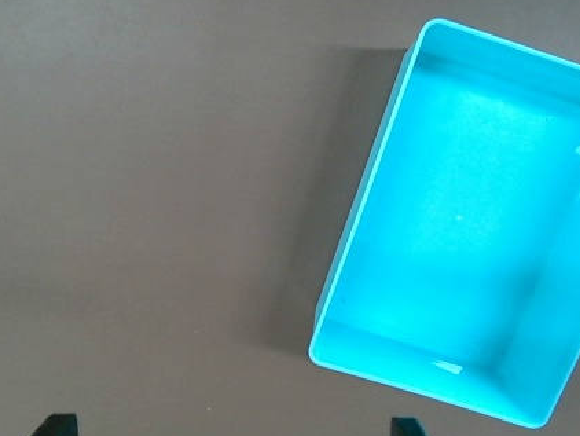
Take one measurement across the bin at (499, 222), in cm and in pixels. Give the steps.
Real size ≈ 32.0 cm
Edges: (439, 400), (558, 58)
Size in the image = √((558 - 439)² + (400 - 58)²) = 362 px
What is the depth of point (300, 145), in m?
0.56
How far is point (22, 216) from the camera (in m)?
0.58
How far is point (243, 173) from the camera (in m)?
0.57
